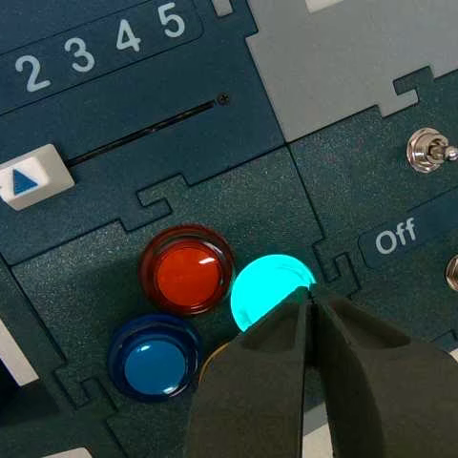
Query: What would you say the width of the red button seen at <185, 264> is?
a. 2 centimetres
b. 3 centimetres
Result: b
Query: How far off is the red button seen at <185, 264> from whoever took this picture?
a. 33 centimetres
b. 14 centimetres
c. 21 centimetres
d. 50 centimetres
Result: b
